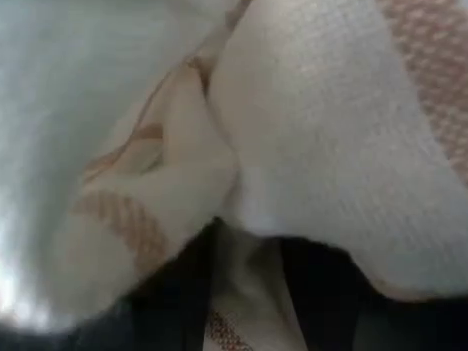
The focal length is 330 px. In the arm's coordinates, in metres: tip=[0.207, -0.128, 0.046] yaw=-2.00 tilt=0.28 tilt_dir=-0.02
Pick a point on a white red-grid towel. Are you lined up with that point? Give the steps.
White red-grid towel: at (241, 281)
Where the gripper would land: (244, 230)
Offset right in the image ≈ -0.001 m
Offset up in the image ≈ -0.010 m
Image right, in the arm's axes = (cos(yaw), sin(yaw)) = (cos(-2.00), sin(-2.00)) = (-0.416, -0.909)
Image up, in the arm's axes = (-sin(yaw), cos(yaw)) = (0.909, -0.416)
Move = offset right · image right + offset up · image up = -0.001 · (-0.416, -0.909) + (-0.010) · (0.909, -0.416) = (-0.009, 0.005) m
Goal = tip + move = (0.207, -0.128) + (-0.009, 0.005) = (0.198, -0.123) m
Length of the move = √((-0.009)² + 0.005²) = 0.010 m
Lined up (within 0.02 m)? 0.010 < 0.02, so yes
